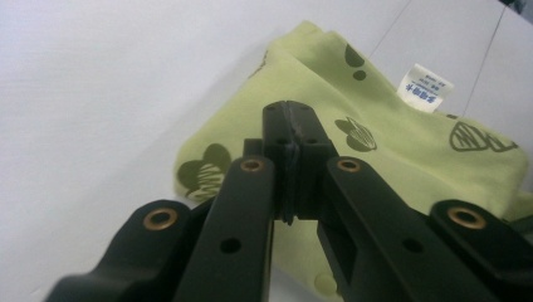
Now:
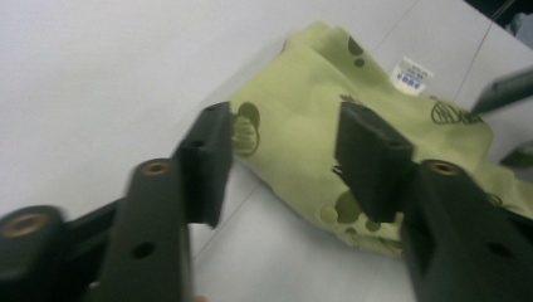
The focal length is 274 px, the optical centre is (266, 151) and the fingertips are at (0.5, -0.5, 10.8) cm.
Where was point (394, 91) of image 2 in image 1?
[402, 107]
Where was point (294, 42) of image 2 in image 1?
[277, 53]
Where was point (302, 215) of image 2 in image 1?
[299, 284]
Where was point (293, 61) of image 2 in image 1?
[275, 81]
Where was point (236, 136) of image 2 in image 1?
[202, 189]
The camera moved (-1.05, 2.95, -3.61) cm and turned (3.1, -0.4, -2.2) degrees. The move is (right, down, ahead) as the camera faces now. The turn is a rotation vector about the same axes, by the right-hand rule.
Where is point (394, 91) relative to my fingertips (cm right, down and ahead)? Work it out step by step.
Match in image 1: (402, 107)
Lens distortion: small
Without the rotation = (402, 107) rotated by (-3.1, 0.4, 2.2) degrees = (405, 127)
Disparity in y = 127 - 91 = 36 px
Pixels from centre = 127 - 151 = -24 px
Depth = (focal length × move down - pixels from centre × move ahead) / disparity = (274 × 2.95 - (-24) × (-3.61)) / 36 = (808.3 - 86.64) / 36 = 721.66 / 36 = 20.0 cm
Right of the camera = (x - centre x) × depth / focal length = (394 - 266) × 20.0 / 274 = 9.3 cm
Down from the camera = (y - centre y) × depth / focal length = (91 - 151) × 20.0 / 274 = -4.4 cm
Offset = (right, down, depth) - fingertips = (9.3, -4.4, 20.0) - (0.5, -0.5, 10.8) = (8.8, -3.9, 9.2) cm
Would closing now pinch that exact spot? no
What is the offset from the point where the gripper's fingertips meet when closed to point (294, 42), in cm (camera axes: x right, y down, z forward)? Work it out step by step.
Match in image 1: (277, 53)
Lens distortion: small
Without the rotation = (277, 53) rotated by (-3.1, 0.4, 2.2) degrees = (282, 70)
Disparity in y = 70 - 42 = 28 px
Pixels from centre = 70 - 151 = -81 px
Depth = (focal length × move down - pixels from centre × move ahead) / disparity = (274 × 2.95 - (-81) × (-3.61)) / 28 = (808.3 - 292.41) / 28 = 515.89 / 28 = 18.4 cm
Right of the camera = (x - centre x) × depth / focal length = (294 - 266) × 18.4 / 274 = 1.9 cm
Down from the camera = (y - centre y) × depth / focal length = (42 - 151) × 18.4 / 274 = -7.3 cm
Offset = (right, down, depth) - fingertips = (1.9, -7.3, 18.4) - (0.5, -0.5, 10.8) = (1.4, -6.8, 7.6) cm
Would closing now pinch that exact spot? no
